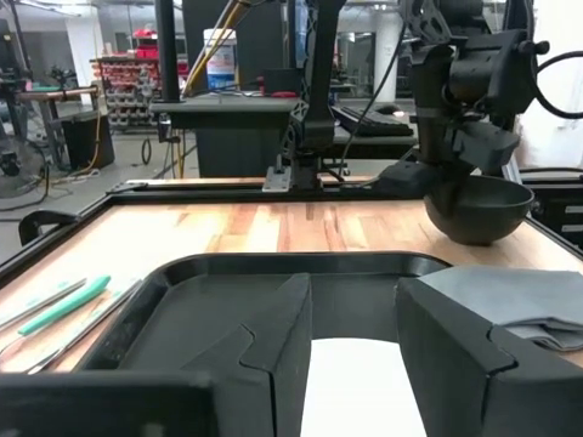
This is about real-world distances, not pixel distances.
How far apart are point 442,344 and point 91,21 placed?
19.385 feet

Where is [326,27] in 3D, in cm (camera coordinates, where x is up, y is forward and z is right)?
(29.5, 60.4, 5.4)

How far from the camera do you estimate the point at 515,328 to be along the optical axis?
0.324m

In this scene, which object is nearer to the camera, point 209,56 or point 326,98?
point 326,98

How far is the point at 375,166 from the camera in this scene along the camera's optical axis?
102.5 cm

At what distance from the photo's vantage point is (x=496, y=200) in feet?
1.883

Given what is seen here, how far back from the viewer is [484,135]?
0.415 meters

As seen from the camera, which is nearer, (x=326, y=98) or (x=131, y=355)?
(x=131, y=355)

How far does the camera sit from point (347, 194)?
738mm

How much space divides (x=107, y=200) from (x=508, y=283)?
2.164ft

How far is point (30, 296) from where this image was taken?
1.514ft

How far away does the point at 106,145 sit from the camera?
390.8cm

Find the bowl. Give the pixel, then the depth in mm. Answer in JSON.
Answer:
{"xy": [477, 213], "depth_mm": 481}

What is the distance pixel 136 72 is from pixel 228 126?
4.421m

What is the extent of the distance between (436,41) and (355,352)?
0.321m

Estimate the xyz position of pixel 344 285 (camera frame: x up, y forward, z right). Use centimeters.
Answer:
(-7.8, 45.4, 6.2)

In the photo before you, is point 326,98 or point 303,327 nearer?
point 303,327

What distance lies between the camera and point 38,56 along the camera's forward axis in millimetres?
4664
